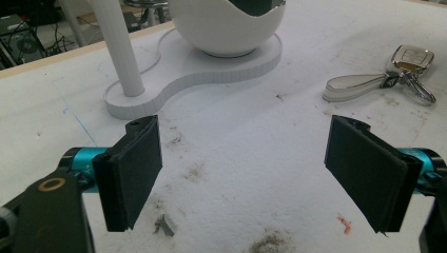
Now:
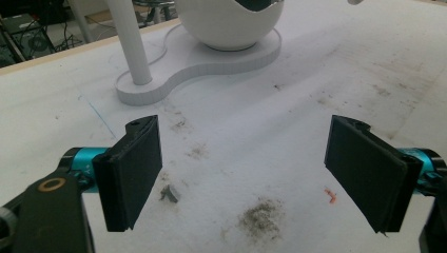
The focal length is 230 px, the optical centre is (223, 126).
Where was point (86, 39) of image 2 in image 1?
[78, 41]
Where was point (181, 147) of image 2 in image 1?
[177, 167]
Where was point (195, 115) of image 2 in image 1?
[192, 130]
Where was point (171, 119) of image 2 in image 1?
[166, 135]
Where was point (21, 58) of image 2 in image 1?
[10, 61]
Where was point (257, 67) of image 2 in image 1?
[257, 75]
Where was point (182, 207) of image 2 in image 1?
[180, 241]
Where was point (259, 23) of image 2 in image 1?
[260, 29]
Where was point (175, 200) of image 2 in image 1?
[171, 233]
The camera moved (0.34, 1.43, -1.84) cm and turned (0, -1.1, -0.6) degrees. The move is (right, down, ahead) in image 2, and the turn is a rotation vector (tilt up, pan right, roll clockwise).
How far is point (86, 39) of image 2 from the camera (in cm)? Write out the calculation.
In image 1: (78, 41)
Lens distortion: small
Without the rotation = (78, 41) rotated by (0, 1.1, 0.6) degrees = (85, 41)
Disparity in y = 41 - 39 = 2 px, too small to triangulate
Depth by eye ≈ 156.9 cm
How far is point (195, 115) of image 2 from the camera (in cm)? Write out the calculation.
In image 1: (192, 130)
Lens distortion: small
Without the rotation = (192, 130) rotated by (0, 1.1, 0.6) degrees = (196, 130)
Disparity in y = 130 - 115 = 15 px
Pixels from centre = 130 - 126 = 4 px
Depth = (focal length × move down - pixels from centre × move ahead) / disparity = (230 × 1.43 - 4 × (-1.84)) / 15 = (328.9 - (-7.36)) / 15 = 336.26 / 15 = 22.4 cm
